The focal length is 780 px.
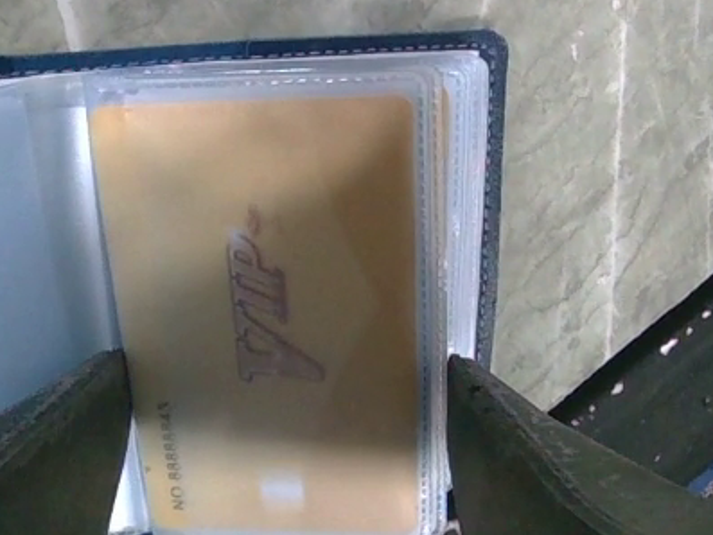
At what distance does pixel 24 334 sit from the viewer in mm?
130

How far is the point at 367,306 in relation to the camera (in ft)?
0.457

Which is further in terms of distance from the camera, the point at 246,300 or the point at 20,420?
the point at 246,300

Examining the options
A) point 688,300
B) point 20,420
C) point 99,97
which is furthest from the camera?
point 688,300

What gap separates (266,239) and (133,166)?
0.026 metres

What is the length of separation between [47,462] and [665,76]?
0.172m

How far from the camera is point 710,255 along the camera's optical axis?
0.756 feet

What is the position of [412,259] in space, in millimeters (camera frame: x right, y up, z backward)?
(10, 1, -137)

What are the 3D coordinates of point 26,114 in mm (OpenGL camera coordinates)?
(-53, 25, -122)

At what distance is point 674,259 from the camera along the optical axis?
0.224 meters

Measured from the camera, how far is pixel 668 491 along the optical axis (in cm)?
8.7

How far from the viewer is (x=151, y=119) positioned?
129 millimetres

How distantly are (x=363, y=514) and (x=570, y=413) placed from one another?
0.095m

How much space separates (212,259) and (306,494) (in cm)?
5.1

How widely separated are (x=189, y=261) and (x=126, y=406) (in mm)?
30

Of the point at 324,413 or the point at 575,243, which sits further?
the point at 575,243

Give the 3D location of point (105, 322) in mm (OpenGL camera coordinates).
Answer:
(-46, -10, -140)

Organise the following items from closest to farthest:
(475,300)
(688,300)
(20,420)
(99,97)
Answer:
(20,420), (99,97), (475,300), (688,300)

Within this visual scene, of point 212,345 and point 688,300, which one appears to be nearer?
point 212,345

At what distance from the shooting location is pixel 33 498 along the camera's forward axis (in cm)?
9.5

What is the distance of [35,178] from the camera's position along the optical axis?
125mm

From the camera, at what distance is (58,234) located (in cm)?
13.1
